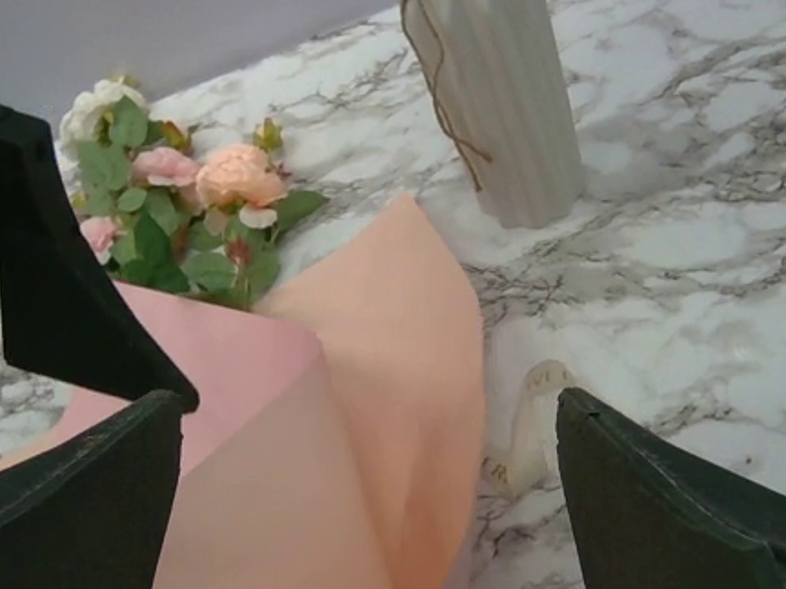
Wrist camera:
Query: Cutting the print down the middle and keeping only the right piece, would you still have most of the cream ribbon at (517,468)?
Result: yes
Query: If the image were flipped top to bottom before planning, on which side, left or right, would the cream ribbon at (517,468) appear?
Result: right
